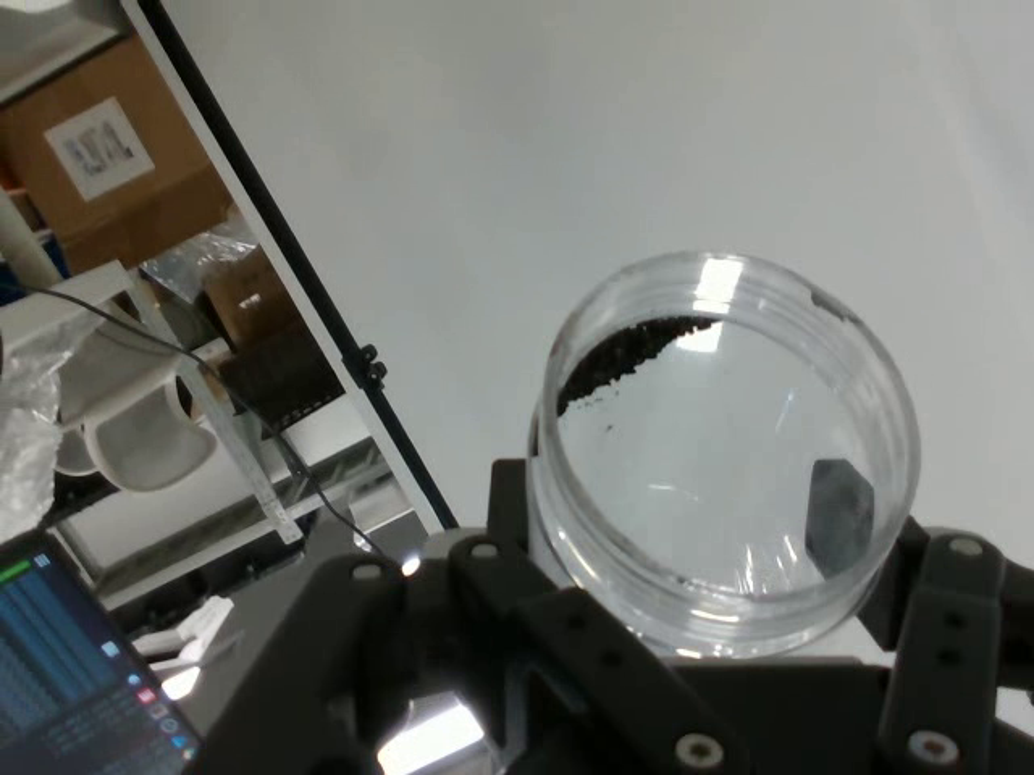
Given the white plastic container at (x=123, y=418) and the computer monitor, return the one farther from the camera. the white plastic container
